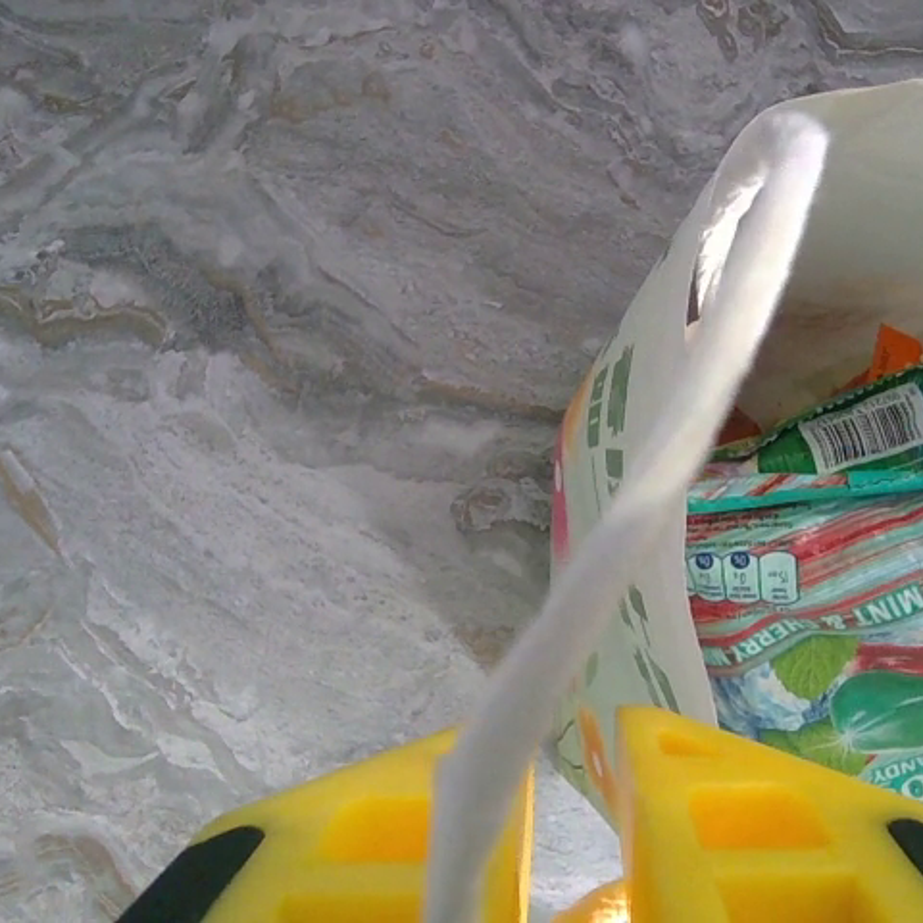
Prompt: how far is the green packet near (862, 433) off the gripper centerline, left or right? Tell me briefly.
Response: Estimate: 8.1 centimetres right.

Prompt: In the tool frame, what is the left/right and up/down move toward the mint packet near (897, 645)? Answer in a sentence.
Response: Go 7.4 centimetres right and 3.9 centimetres down.

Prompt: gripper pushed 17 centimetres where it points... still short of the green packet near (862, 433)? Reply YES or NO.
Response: NO

